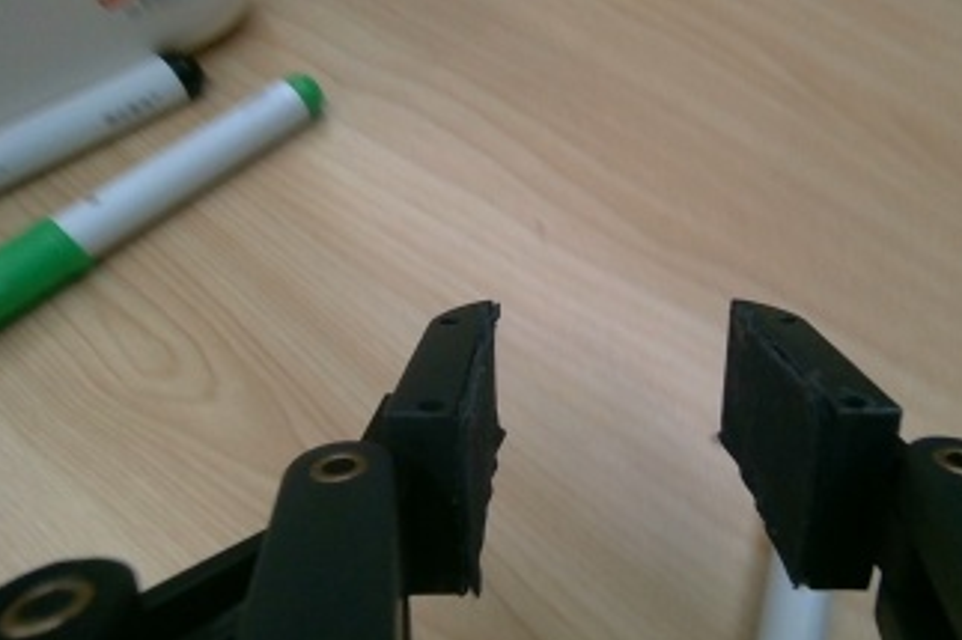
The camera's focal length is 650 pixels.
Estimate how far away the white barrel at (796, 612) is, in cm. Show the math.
Actual size ≈ 1.7 cm
Opposite edges: (763, 607), (830, 618)
Size in pixels = √((830 - 763)² + (618 - 607)²) = 68 px
Distance = focal length × actual size / size in pixels = 650 × 1.7 / 68 = 16.2 cm
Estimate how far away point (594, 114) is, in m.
0.242
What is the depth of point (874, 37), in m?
0.280
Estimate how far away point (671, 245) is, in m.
0.216
